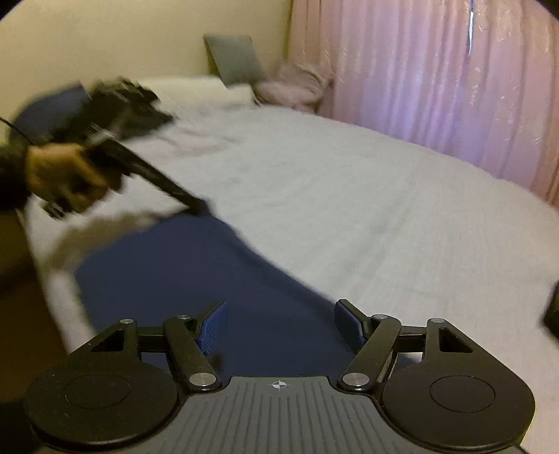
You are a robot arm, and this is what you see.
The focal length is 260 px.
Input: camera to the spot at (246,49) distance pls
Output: 1.453 m.
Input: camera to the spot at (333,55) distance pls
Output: 1.557 m.
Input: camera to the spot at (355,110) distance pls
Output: 1.680 m.
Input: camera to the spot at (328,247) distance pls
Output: 0.345 m.
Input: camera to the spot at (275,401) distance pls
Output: 0.049 m.
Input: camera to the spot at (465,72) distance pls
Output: 1.057 m.
